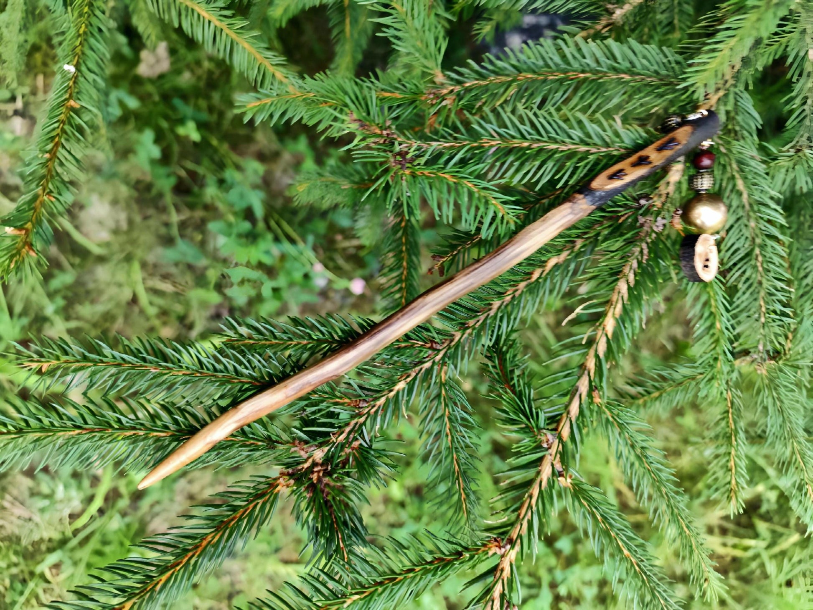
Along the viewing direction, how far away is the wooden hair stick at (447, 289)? 0.155 m
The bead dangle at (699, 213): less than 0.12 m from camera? no
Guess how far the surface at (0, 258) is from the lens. 0.152 m
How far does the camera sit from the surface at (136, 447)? 0.152 m
